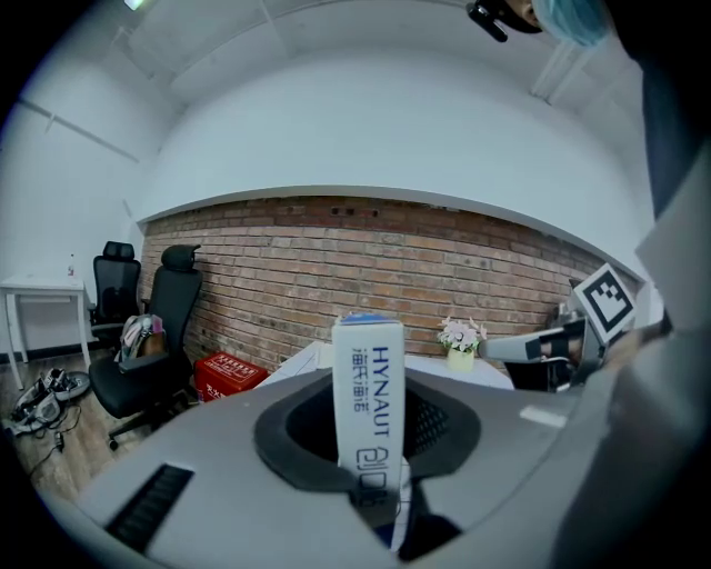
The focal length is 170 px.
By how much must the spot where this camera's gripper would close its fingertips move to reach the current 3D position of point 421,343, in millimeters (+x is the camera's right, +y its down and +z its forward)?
(277, 216, 593)

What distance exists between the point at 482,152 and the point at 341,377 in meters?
0.980

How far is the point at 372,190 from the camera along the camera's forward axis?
2.117ft

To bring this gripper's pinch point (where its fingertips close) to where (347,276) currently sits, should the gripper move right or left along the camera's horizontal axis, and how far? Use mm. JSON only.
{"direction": "left", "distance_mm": 57}

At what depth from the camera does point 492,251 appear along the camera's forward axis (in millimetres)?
676

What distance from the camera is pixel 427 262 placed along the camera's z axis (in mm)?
715

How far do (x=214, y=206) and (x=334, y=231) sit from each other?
930 millimetres

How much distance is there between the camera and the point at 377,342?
0.236ft

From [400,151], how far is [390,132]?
0.126 metres

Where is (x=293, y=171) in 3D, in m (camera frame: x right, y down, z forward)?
(-0.295, -0.519, 0.662)

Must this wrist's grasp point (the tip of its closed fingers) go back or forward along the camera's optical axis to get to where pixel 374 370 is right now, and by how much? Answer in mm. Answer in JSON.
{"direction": "back", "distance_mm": 40}

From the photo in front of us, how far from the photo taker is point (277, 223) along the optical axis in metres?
0.813

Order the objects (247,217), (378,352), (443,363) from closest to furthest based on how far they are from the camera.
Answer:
(378,352), (443,363), (247,217)

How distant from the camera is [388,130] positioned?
1.981 ft

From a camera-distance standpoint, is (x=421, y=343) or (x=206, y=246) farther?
(x=206, y=246)

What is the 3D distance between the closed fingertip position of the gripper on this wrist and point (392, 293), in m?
0.635

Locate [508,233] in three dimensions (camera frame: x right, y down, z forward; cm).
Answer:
(76.1, -25.4, 66.4)

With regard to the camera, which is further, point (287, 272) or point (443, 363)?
point (287, 272)

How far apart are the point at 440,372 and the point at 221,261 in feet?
4.163

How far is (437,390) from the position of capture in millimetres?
71

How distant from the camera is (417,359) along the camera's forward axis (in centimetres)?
65.9

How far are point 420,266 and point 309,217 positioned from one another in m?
0.585

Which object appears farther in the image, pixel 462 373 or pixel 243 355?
pixel 243 355

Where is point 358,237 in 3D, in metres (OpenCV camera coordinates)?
(0.001, -0.216, 0.757)

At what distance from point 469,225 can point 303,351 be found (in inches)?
36.73

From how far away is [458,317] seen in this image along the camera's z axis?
68.7 cm

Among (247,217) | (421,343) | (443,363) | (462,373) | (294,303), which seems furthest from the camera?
(247,217)
